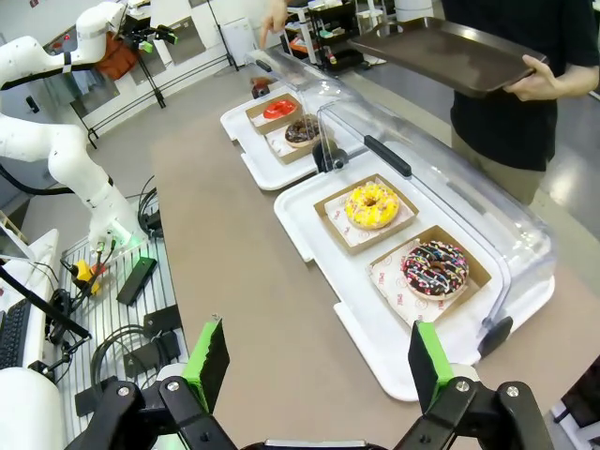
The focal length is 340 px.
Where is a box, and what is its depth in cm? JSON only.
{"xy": [354, 239], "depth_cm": 57.1}
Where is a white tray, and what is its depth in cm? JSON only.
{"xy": [378, 332], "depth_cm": 45.5}
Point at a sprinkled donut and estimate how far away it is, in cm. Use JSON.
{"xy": [436, 267], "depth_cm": 46.2}
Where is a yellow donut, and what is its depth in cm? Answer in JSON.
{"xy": [371, 205], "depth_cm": 58.5}
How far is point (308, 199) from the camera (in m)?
0.655
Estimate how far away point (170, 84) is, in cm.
370.0
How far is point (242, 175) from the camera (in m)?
0.785
